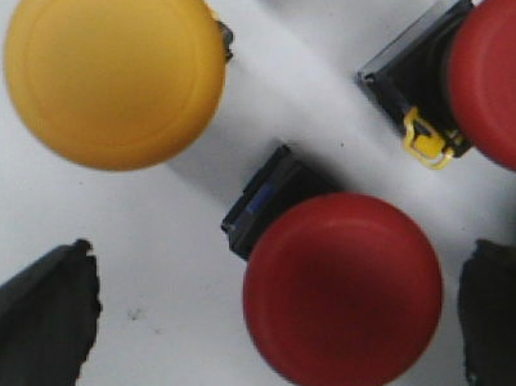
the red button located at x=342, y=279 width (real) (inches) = 1.5
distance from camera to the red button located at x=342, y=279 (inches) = 4.6
